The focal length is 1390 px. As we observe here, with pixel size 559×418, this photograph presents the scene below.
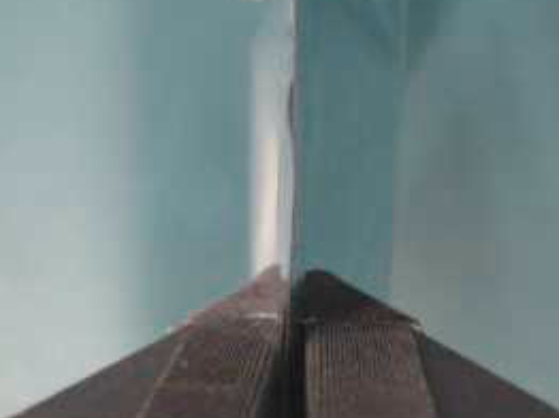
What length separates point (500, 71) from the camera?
0.32 m

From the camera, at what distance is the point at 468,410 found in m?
0.10

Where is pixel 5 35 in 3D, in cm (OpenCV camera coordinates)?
(-6.4, -4.0, 32.7)

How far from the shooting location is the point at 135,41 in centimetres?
32.5

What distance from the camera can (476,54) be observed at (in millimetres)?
321

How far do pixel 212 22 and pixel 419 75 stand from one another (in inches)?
1.95

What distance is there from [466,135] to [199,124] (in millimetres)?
63

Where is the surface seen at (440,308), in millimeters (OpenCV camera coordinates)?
(40, 25, 343)

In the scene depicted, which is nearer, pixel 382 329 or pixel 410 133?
pixel 382 329

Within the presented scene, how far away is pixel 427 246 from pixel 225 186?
51 mm

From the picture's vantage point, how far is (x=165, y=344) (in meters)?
0.12

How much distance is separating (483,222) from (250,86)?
65 mm

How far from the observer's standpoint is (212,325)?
5.07 inches

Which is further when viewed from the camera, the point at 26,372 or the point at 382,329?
the point at 26,372

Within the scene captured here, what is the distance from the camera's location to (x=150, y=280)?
345 mm

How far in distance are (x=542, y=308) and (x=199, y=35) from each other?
0.11 m

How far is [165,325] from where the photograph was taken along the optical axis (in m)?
0.35

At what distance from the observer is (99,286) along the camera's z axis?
34.7 cm

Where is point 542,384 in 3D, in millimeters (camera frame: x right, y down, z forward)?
(67, 45, 349)

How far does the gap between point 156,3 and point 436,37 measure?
2.55 inches

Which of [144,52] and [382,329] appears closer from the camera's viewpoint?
[382,329]
